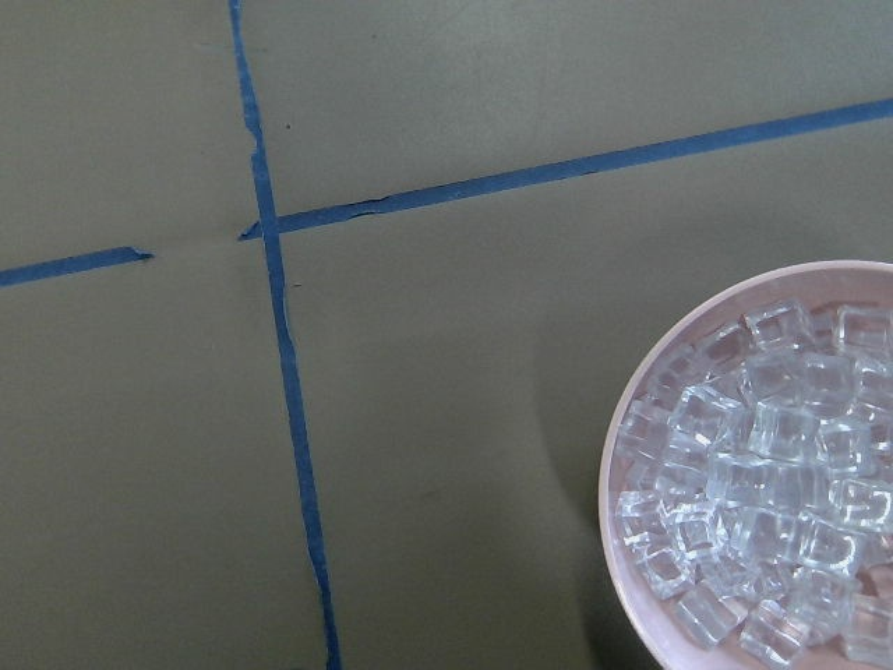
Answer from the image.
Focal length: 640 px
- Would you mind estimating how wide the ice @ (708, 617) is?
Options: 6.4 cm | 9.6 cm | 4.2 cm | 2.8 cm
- 2.8 cm
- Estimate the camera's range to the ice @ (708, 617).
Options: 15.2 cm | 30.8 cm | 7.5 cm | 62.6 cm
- 30.8 cm
